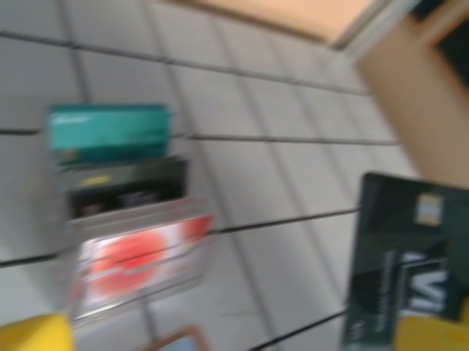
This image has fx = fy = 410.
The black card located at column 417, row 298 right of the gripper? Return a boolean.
true
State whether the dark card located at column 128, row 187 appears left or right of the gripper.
left
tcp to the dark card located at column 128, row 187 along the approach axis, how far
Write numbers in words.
seventeen centimetres
